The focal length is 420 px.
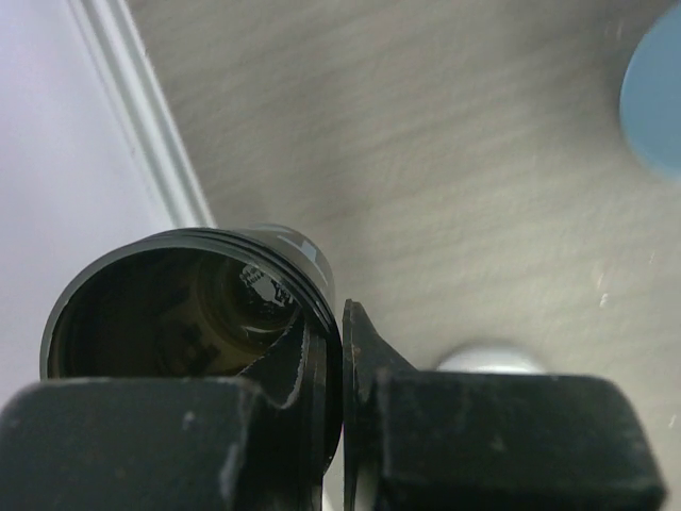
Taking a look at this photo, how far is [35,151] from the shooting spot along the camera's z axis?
27.0 cm

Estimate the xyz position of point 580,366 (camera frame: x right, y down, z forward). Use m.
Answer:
(0.166, 0.075, 0.287)

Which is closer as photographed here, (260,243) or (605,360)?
(260,243)

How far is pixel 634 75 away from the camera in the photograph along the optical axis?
23.5 centimetres

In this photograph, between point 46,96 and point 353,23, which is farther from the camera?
point 46,96

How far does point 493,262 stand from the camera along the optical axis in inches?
11.01

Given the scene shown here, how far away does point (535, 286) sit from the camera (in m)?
0.278

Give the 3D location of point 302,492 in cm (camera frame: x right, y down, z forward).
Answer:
(-0.6, 3.9, 6.8)

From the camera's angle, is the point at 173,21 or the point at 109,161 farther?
the point at 109,161

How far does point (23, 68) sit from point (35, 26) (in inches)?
1.54

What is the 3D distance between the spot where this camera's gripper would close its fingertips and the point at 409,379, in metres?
0.116

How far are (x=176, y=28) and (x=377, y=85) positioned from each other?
0.143 meters

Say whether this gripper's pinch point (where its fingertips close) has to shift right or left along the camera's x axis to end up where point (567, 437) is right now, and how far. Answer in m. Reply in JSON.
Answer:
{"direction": "right", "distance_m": 0.020}

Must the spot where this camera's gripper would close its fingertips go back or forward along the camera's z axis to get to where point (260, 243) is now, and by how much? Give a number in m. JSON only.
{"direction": "back", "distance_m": 0.035}

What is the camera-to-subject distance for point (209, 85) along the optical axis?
0.936 ft

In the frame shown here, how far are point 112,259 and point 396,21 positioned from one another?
0.729 ft

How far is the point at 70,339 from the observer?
0.126 metres

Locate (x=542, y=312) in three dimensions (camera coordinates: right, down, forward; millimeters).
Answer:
(136, 37, 282)

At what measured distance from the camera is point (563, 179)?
0.258 m

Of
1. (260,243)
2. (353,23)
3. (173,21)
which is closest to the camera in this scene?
(260,243)

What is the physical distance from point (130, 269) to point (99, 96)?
0.852ft

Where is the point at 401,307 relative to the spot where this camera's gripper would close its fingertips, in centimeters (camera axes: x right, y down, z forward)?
(4.7, 1.7, 15.1)

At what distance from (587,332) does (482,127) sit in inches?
6.10

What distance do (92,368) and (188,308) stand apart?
0.125ft

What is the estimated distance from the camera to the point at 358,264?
0.298m

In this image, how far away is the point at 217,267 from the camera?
166mm

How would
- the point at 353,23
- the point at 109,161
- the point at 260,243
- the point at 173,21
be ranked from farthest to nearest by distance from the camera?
the point at 109,161
the point at 173,21
the point at 353,23
the point at 260,243
